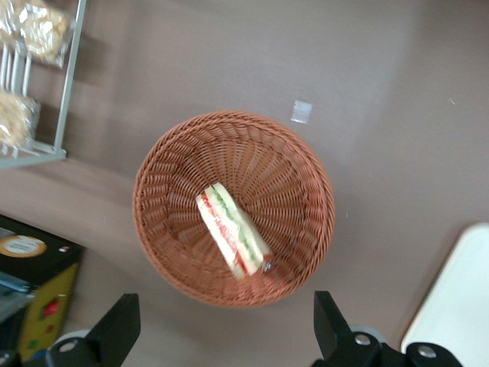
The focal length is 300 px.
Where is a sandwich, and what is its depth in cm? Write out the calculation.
Pixel: (231, 230)
Opposite edges: (216, 242), (250, 220)
Size in the image = √((250 - 216)² + (242 - 220)²) = 40 px
Actual size ≈ 5.5 cm
Distance = focal length × actual size / size in the image = 300 × 5.5 / 40 = 41.2 cm
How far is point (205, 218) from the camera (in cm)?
41.8
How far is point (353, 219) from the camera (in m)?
0.470
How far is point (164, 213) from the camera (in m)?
0.484
